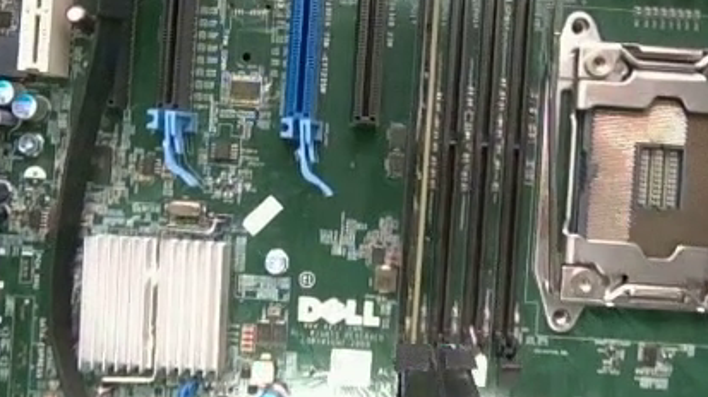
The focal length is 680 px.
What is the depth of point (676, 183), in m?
0.22
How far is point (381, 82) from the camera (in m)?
0.22
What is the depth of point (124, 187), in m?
0.22
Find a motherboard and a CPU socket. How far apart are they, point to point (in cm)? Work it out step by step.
Motherboard: at (501, 40), depth ≈ 21.7 cm
CPU socket: at (657, 173), depth ≈ 21.7 cm
Difference in the image plane ≈ 6.6 cm
Depth difference = 21.7 − 21.7 = 0.0 cm
Total distance = √(difference in the image plane² + depth difference²) = √(6.6² + 0.0²) = 6.6 cm
